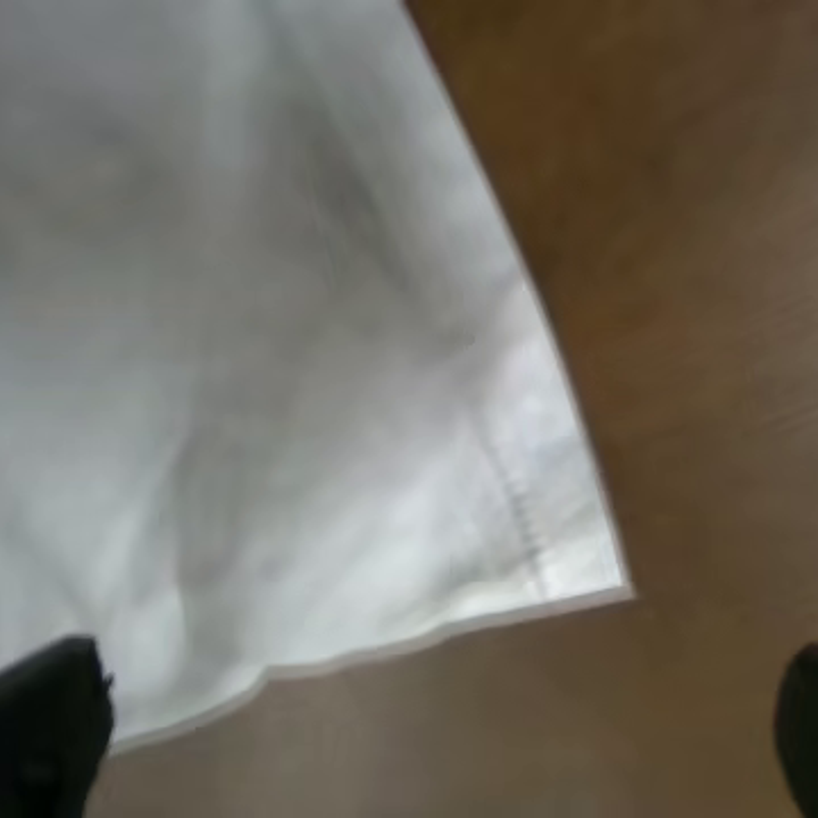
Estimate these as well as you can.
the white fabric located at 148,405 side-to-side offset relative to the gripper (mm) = 70 left
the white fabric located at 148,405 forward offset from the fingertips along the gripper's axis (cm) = 8.5
